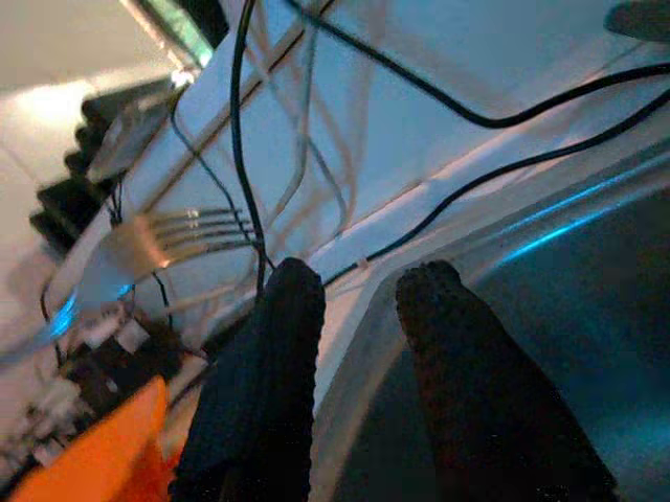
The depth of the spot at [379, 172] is 375 mm.
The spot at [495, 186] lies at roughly 323 mm from the camera.
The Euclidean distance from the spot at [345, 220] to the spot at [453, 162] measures 122 mm.
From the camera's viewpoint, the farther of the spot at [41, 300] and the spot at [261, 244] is the spot at [41, 300].
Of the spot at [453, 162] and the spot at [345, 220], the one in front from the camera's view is the spot at [453, 162].
